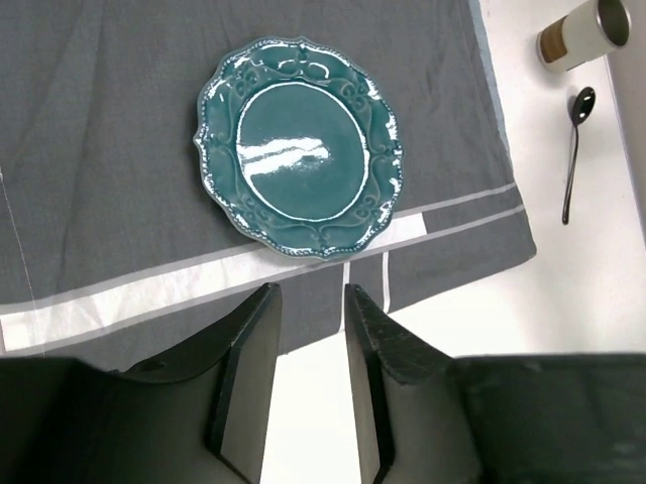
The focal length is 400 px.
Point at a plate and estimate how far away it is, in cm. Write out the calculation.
Location: (297, 138)
Edge pixels: (294, 256), (302, 38)
Size in pixels = √((302 − 294)² + (256 − 38)²) = 218 px
Physical size ≈ 20.5 cm
Distance = focal length × physical size / size in pixels = 400 × 20.5 / 218 = 37.6 cm
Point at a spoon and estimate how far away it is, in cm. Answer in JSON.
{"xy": [583, 103], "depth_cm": 57.1}
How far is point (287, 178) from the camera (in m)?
0.357
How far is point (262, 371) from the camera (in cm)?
12.0
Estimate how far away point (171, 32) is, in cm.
32.5
